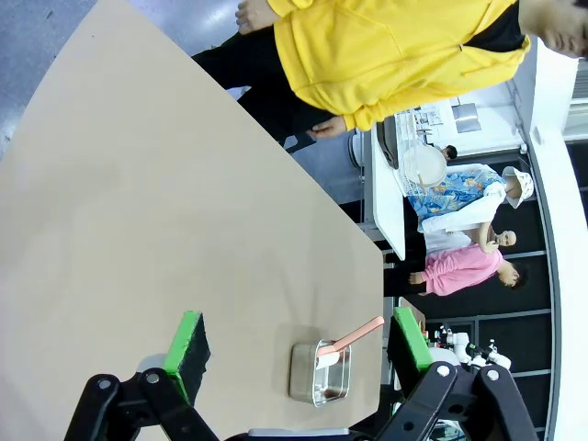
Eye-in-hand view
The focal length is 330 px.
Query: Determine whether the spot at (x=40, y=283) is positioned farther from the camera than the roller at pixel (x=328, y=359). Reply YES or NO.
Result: NO
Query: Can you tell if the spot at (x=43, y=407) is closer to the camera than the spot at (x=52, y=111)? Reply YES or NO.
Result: YES
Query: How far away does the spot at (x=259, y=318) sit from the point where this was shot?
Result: 51.4 cm
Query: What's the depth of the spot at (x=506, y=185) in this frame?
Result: 179.4 cm
